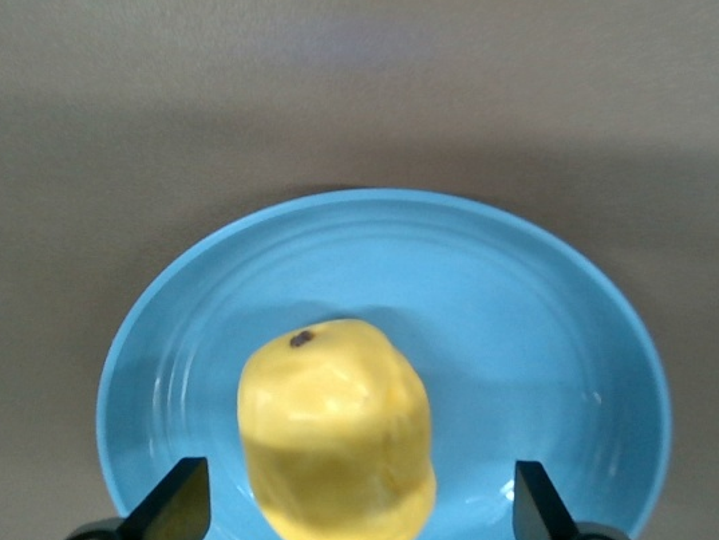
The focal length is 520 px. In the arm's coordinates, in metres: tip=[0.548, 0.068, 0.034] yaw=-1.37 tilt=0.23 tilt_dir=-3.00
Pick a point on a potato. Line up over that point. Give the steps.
Potato: pixel (334, 437)
Where the gripper would land: (366, 472)
Error right in the picture: about -0.008 m
Error up in the picture: about 0.019 m
Picture right, in the arm's axes = (cos(yaw), sin(yaw)) = (cos(-1.37), sin(-1.37)) = (0.199, -0.980)
Picture up, in the arm's axes = (-sin(yaw), cos(yaw)) = (0.980, 0.199)
Move = error right * picture right + error up * picture up = -0.008 * (0.199, -0.980) + 0.019 * (0.980, 0.199) = (0.017, 0.012) m
Target = tip + move = (0.548, 0.068) + (0.017, 0.012) = (0.565, 0.080) m
Length of the move = sqrt(0.017^2 + 0.012^2) = 0.021 m
Lined up already (within 0.02 m)? 0.021 >= 0.02, so no
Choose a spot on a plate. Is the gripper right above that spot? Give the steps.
Plate: pixel (532, 350)
Where the gripper would land: (366, 472)
Error right in the picture: about 0.057 m
Error up in the picture: about 0.026 m
Picture right, in the arm's axes = (cos(yaw), sin(yaw)) = (cos(-1.37), sin(-1.37)) = (0.199, -0.980)
Picture up, in the arm's axes = (-sin(yaw), cos(yaw)) = (0.980, 0.199)
Move = error right * picture right + error up * picture up = 0.057 * (0.199, -0.980) + 0.026 * (0.980, 0.199) = (0.037, -0.051) m
Target = tip + move = (0.548, 0.068) + (0.037, -0.051) = (0.585, 0.017) m
Length of the move = sqrt(0.037^2 + (-0.051)^2) = 0.063 m
Lined up (within 0.02 m)? 0.063 >= 0.02, so no
